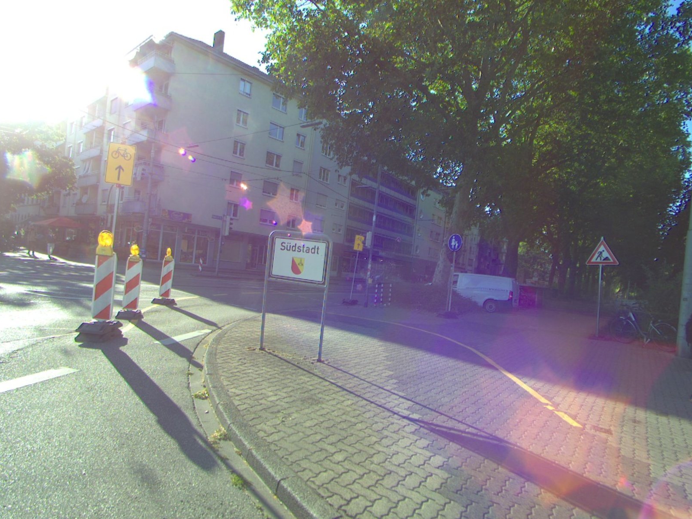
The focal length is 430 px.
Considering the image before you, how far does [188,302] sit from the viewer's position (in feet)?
40.5

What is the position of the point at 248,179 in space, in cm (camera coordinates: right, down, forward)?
(-912, -717, 3986)

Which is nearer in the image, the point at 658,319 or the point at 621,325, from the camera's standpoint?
the point at 658,319

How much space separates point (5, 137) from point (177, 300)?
25.8 metres

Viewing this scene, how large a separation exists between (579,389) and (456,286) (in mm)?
15973

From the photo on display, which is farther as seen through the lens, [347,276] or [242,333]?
[347,276]

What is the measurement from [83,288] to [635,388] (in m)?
13.7

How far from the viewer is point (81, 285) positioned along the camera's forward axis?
1315 centimetres

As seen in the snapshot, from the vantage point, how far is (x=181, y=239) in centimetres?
3533

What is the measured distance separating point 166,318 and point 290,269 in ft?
14.0

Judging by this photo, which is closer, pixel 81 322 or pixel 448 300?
pixel 81 322

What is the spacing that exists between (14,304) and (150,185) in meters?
24.2

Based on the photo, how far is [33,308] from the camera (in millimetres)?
8402

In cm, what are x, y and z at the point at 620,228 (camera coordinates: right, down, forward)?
(1182, -128, 1883)

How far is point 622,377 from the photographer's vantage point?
307 inches

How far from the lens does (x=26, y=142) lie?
1161 inches

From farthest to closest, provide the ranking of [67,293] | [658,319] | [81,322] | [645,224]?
[645,224], [658,319], [67,293], [81,322]

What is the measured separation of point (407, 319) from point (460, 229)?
744cm

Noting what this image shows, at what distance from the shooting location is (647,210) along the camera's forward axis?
20.1 metres

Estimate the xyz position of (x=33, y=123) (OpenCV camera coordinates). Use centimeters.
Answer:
(-2320, -970, 3116)

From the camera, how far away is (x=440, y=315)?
56.6 ft

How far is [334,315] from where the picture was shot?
1330cm

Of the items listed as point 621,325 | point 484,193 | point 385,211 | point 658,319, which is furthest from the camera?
point 385,211
